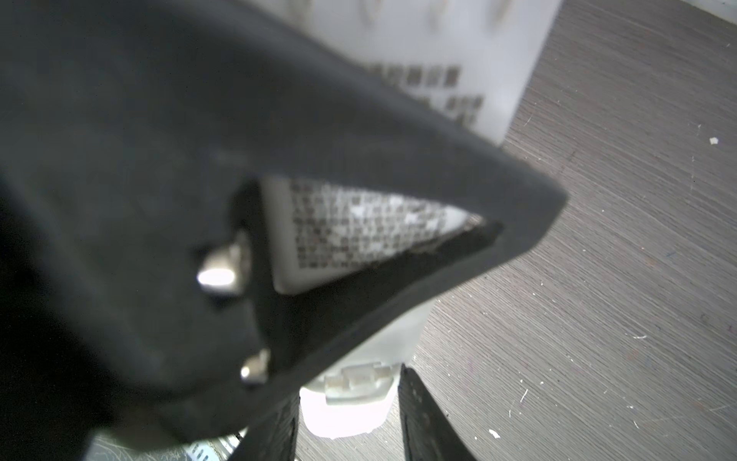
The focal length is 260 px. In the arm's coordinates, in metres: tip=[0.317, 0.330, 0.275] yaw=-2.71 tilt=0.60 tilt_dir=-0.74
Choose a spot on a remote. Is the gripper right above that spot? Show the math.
Remote: at (342, 419)
Going straight down, the gripper lands at: (349, 381)
Offset right in the picture ≈ -0.009 m
Offset up in the picture ≈ -0.024 m
Picture right, in the arm's axes = (cos(yaw), sin(yaw)) = (cos(-2.71), sin(-2.71)) = (-0.908, -0.418)
Picture up, in the arm's axes = (-sin(yaw), cos(yaw)) = (0.418, -0.908)
Move = offset right × picture right + offset up × picture up = -0.009 × (-0.908, -0.418) + (-0.024) × (0.418, -0.908) = (-0.002, 0.026) m
New position = tip + move = (0.317, 0.330) + (-0.002, 0.026) = (0.315, 0.356) m
Distance to move = √((-0.002)² + 0.026²) = 0.026 m
Lined up (within 0.02 m)? 0.026 ≥ 0.02, so no
